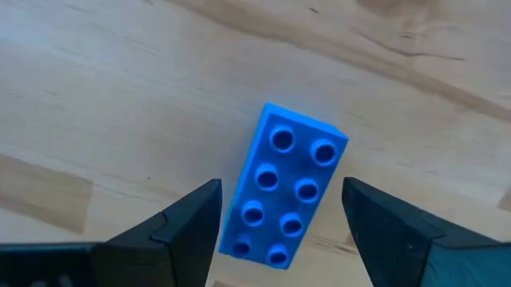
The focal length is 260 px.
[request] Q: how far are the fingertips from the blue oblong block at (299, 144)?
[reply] 1.0 inches.
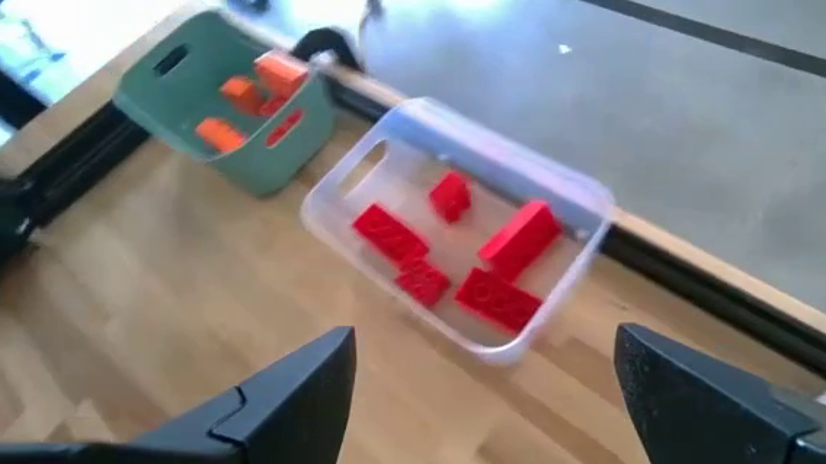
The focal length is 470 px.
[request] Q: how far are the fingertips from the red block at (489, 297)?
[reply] 9.6 inches.
